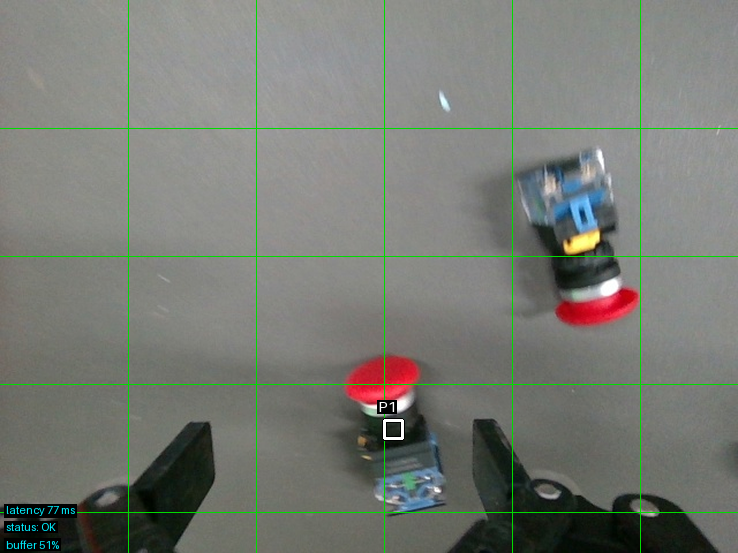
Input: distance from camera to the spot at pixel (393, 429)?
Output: 0.232 m
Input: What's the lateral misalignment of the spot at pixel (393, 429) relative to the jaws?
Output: Right 0.021 m
